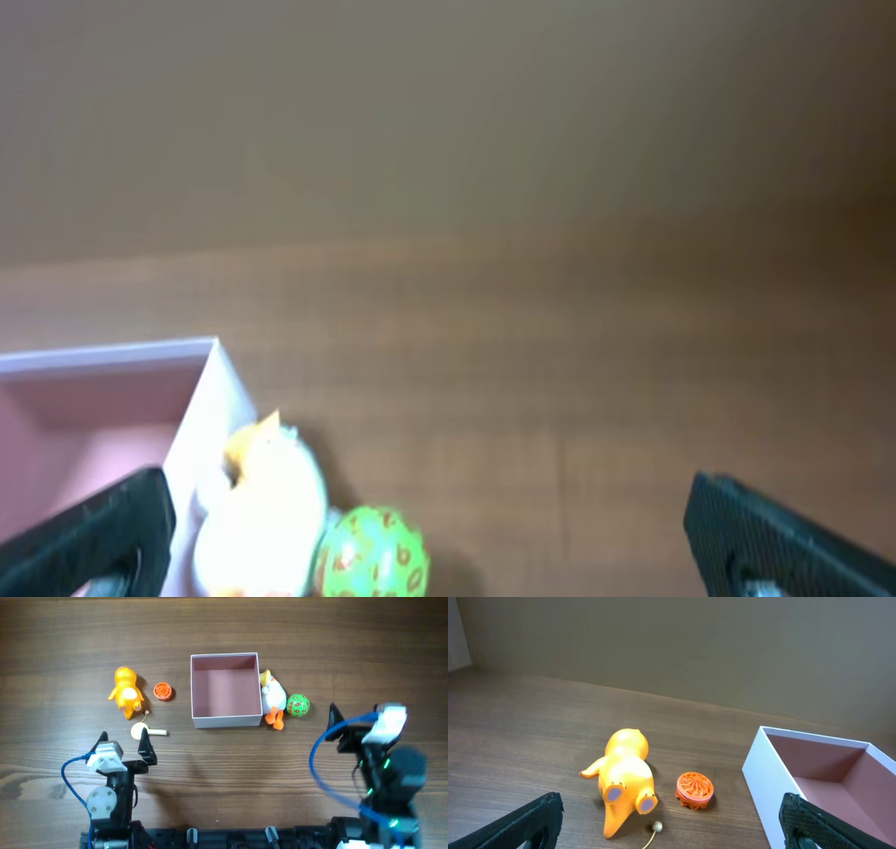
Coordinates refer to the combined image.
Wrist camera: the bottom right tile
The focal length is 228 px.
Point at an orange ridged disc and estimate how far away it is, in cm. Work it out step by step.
Location: (694, 788)
Edge pixels: (676, 791), (713, 791)
Apparent size = 713 - 676 = 37 px
Physical size: about 5.1 cm
Depth = focal length * physical size / apparent size = 228 * 5.1 / 37 = 31.4 cm
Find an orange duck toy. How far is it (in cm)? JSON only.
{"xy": [626, 780], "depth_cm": 24.3}
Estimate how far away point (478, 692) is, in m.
0.477
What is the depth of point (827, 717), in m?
0.641
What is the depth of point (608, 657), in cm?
58.3
